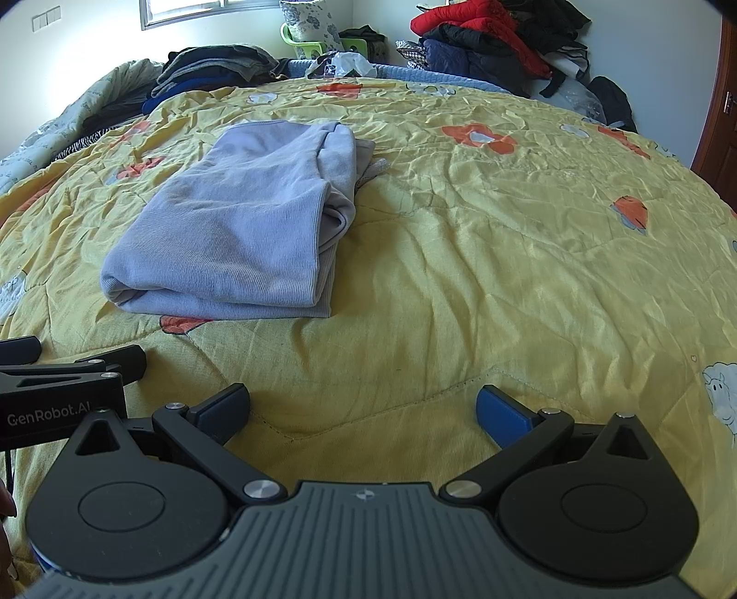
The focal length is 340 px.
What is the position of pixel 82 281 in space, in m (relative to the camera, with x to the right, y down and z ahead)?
(-0.211, -0.020, 0.192)

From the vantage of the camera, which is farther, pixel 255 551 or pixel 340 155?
pixel 340 155

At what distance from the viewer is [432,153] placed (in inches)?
12.22

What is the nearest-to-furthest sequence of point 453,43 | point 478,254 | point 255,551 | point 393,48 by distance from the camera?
point 255,551
point 478,254
point 453,43
point 393,48

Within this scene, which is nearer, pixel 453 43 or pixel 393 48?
pixel 453 43

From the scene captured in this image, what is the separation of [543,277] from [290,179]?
0.569ft

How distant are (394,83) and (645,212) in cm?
51.8

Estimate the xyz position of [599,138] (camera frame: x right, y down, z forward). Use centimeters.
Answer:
(42.1, -30.0, 44.2)

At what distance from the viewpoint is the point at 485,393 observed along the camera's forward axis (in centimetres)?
12.3

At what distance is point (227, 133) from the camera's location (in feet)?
1.035

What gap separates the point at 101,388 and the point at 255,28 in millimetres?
2447

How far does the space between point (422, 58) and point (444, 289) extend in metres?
1.526

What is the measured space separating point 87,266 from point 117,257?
9.0 centimetres

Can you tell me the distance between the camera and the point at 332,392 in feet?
0.466

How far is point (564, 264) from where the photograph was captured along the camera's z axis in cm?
19.6

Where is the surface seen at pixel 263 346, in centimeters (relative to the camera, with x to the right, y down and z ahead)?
(-4.7, 1.8, 15.6)

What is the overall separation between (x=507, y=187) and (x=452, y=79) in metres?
0.583

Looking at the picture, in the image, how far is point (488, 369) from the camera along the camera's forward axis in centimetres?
14.7

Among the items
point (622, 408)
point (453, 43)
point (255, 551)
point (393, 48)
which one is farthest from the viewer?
point (393, 48)

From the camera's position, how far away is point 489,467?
6.1 cm

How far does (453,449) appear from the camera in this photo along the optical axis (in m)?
0.123

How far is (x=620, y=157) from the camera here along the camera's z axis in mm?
386

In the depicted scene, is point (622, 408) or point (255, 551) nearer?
point (255, 551)
